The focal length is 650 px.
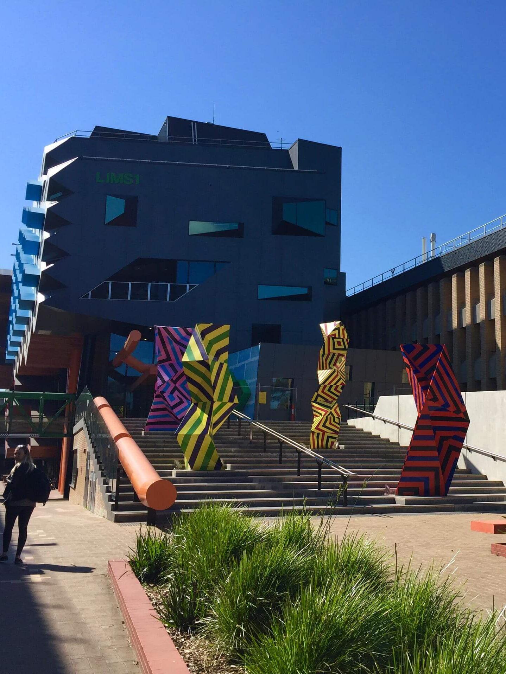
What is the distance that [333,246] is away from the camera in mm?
39719

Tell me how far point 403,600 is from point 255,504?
10085 millimetres

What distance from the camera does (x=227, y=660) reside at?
179 inches

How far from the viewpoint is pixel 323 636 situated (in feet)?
12.4

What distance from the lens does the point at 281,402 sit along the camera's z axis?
1158 inches

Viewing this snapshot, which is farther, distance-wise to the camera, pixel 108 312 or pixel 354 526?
pixel 108 312

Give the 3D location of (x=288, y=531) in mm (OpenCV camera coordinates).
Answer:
(340, 1885, 6316)

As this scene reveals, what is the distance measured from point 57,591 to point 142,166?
34009mm

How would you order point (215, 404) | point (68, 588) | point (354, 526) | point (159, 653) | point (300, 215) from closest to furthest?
point (159, 653) < point (68, 588) < point (354, 526) < point (215, 404) < point (300, 215)

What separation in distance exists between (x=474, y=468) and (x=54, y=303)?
2413 centimetres

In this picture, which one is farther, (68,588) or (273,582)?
(68,588)

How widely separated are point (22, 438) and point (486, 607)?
5088 cm

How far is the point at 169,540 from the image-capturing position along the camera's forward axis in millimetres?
8320

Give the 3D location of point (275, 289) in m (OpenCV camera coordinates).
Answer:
(1.33, -2.82, 38.66)

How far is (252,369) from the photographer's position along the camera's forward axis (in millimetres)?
30000

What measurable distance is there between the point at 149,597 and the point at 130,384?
1161 inches

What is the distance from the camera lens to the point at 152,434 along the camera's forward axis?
2066 cm

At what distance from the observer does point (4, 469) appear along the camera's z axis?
6400 centimetres

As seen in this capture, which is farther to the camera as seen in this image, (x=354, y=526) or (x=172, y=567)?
(x=354, y=526)

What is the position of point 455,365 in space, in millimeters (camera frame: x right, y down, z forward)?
(10423, 1485, 33500)

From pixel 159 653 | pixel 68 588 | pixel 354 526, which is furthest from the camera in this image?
pixel 354 526

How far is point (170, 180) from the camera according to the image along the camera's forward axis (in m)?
38.4

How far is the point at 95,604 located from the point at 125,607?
2.91 feet
